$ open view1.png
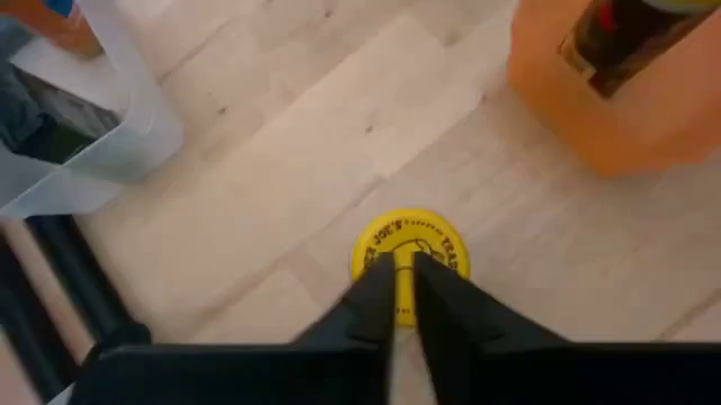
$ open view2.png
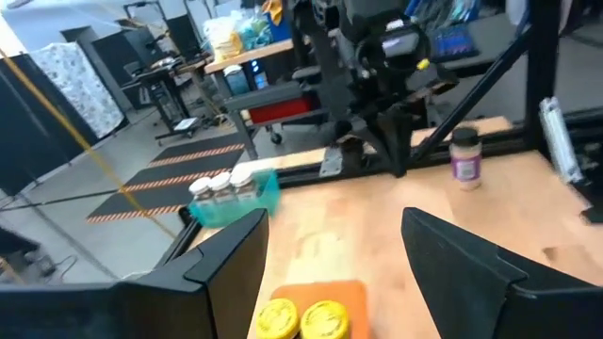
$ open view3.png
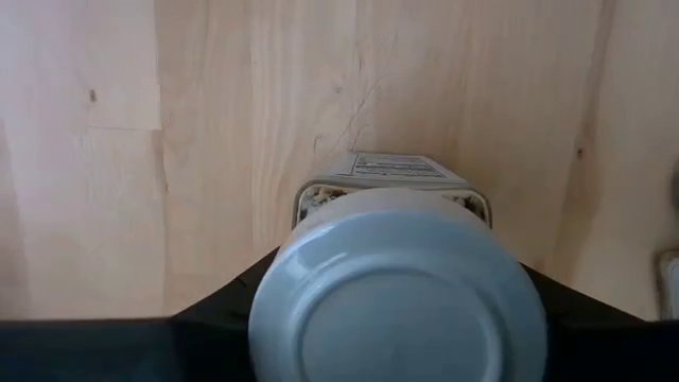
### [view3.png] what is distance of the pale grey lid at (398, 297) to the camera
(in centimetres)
Around 4.7 cm

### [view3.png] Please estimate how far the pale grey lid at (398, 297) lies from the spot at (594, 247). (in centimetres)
Around 14.4 cm

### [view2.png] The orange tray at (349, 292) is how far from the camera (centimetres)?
Around 37.5 cm

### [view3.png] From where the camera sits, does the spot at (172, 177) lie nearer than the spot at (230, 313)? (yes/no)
No

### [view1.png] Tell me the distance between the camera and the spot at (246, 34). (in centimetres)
Around 29.2 cm

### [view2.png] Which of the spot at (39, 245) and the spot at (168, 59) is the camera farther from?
The spot at (168, 59)

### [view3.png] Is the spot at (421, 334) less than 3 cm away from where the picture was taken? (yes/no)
No

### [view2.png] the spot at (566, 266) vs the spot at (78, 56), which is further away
The spot at (78, 56)

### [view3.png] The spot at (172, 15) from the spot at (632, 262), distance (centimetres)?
Around 23.2 cm

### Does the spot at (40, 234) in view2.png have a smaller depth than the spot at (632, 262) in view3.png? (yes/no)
No

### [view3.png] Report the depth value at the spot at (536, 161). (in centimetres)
Around 14.4 cm

